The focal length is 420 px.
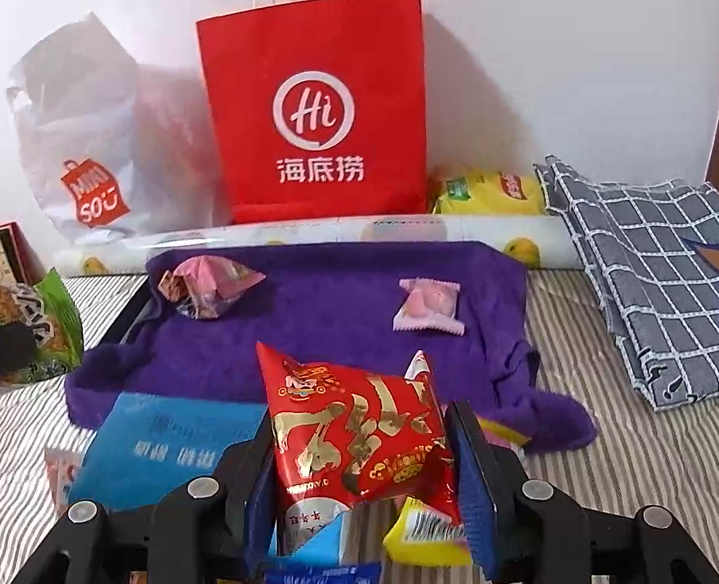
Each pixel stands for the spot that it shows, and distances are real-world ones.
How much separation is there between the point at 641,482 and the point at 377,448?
22.5 centimetres

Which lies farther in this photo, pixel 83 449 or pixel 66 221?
pixel 66 221

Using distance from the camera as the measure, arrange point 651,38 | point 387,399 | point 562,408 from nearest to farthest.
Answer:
1. point 387,399
2. point 562,408
3. point 651,38

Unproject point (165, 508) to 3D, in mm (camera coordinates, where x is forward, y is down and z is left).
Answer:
(67, 42, 38)

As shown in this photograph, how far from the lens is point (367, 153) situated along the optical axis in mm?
406

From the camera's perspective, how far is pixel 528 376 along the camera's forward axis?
0.244m

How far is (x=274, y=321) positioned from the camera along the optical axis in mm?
357

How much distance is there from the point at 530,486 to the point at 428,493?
31 millimetres

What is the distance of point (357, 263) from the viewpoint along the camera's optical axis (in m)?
0.397

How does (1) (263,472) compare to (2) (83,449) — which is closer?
(1) (263,472)

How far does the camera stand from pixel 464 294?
36.1 cm

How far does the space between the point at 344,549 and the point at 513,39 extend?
515 mm

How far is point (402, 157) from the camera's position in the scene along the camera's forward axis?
0.402 m

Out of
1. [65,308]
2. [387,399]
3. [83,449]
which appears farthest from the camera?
[83,449]

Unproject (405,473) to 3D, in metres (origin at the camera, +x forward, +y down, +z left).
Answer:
(0.092, 0.043, -0.011)

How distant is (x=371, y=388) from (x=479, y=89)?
18.27 inches

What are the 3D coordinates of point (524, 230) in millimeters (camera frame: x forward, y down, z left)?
(393, -63, -165)

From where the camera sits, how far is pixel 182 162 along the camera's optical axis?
44.4 cm

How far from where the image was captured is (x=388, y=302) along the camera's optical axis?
0.362 metres

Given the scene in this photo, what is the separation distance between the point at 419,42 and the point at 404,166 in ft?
0.422

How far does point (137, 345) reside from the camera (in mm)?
326

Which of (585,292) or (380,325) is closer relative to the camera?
(380,325)

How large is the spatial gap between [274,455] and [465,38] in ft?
1.598
